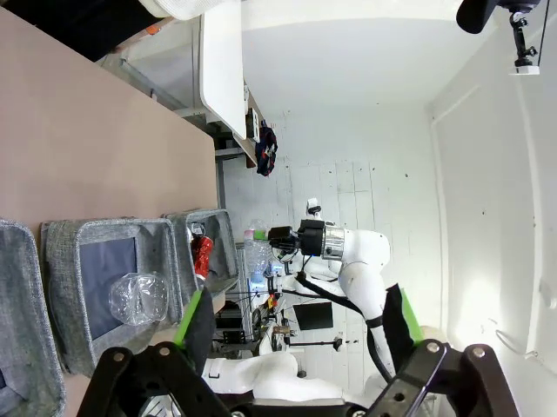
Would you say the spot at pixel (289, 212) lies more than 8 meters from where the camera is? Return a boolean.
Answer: False
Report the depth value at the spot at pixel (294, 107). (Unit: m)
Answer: About 3.44 meters
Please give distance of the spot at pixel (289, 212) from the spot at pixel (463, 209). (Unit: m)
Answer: About 1.94 meters
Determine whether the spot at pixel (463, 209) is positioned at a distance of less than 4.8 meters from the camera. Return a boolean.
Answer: True
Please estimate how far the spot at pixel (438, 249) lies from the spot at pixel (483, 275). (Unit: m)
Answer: About 0.87 meters
